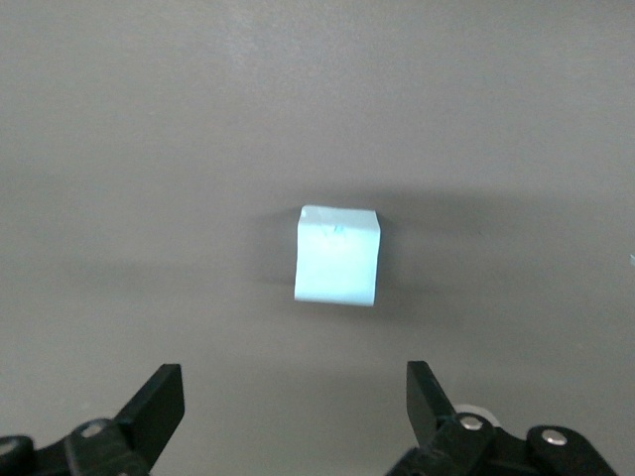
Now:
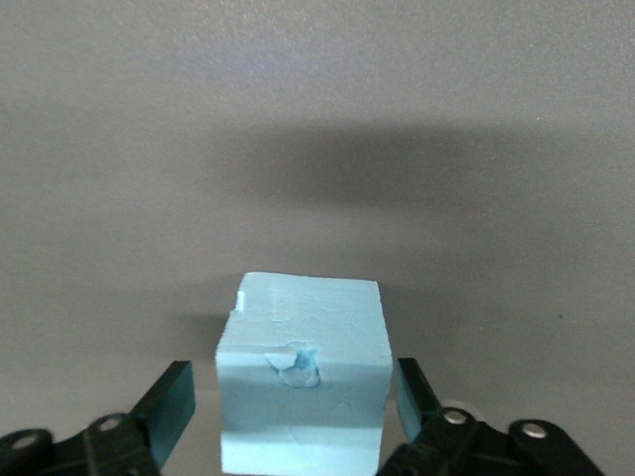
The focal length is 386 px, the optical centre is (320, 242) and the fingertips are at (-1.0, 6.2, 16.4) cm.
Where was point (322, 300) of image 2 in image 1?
[346, 214]
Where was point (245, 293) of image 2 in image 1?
[305, 212]
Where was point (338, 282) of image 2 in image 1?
[354, 210]
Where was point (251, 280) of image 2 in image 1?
[307, 208]
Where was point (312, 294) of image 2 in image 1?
[340, 213]
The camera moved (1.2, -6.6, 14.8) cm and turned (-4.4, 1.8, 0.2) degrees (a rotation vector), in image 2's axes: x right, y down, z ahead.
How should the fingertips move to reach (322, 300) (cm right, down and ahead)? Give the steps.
Same point in image 1: (346, 214)
Lens distortion: small
With the camera's turn undone = (346, 214) rotated by (4.4, -1.8, -0.2) degrees = (334, 184)
Parallax in y = 184 - 300 = -116 px
Pixels from centre = 184 - 242 = -58 px
Depth = (focal length * move down - pixels from centre * move ahead) / parallax = (386 * (-6.6) - (-58) * 14.8) / (-116) = (-2547.6 - (-858.4)) / (-116) = -1689.2 / (-116) = 14.6 cm
Right of the camera = (x - centre x) * depth / focal length = (322 - 320) * 14.6 / 386 = 0.1 cm
Down from the camera = (y - centre y) * depth / focal length = (300 - 242) * 14.6 / 386 = 2.2 cm
From the fingertips = (right, down, depth) - fingertips = (0.1, 2.2, 14.6) - (-1.0, 6.2, 16.4) = (1.1, -4.0, -1.8) cm
Between the fingers? no
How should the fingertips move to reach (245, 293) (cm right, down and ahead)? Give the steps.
Same point in image 1: (305, 212)
Lens distortion: small
With the camera's turn undone = (305, 212) rotated by (4.4, -1.8, -0.2) degrees = (292, 182)
Parallax in y = 182 - 293 = -111 px
Pixels from centre = 182 - 242 = -60 px
Depth = (focal length * move down - pixels from centre * move ahead) / parallax = (386 * (-6.6) - (-60) * 14.8) / (-111) = (-2547.6 - (-888)) / (-111) = -1659.6 / (-111) = 15.0 cm
Right of the camera = (x - centre x) * depth / focal length = (245 - 320) * 15.0 / 386 = -2.9 cm
Down from the camera = (y - centre y) * depth / focal length = (293 - 242) * 15.0 / 386 = 2.0 cm
From the fingertips = (right, down, depth) - fingertips = (-2.9, 2.0, 15.0) - (-1.0, 6.2, 16.4) = (-1.9, -4.2, -1.4) cm
Between the fingers? no
